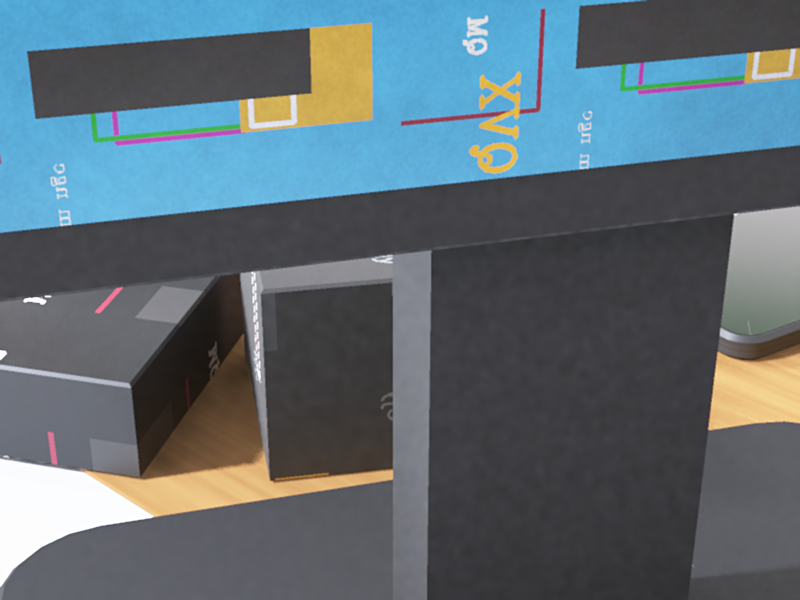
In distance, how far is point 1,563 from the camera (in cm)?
35.2

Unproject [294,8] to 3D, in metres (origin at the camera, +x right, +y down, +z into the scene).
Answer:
(-0.015, -0.041, 0.209)

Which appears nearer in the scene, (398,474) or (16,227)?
(16,227)

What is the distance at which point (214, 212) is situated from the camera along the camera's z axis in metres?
0.221

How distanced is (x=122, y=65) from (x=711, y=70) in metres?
0.091

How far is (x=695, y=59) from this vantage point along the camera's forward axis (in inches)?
9.05

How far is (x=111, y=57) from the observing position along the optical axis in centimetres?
20.5

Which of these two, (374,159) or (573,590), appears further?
(573,590)

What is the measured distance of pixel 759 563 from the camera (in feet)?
1.096

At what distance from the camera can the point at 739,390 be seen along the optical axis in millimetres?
418

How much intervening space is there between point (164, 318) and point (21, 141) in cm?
19.0

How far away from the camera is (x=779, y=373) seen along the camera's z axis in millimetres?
426

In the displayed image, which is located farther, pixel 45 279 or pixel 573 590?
pixel 573 590

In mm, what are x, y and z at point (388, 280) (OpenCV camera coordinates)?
(-3, -5, 357)

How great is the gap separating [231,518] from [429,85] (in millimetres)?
159

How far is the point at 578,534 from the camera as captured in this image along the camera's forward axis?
283 mm

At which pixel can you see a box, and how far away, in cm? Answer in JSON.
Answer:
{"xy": [110, 369], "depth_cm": 37.2}

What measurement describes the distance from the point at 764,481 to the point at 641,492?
91 mm
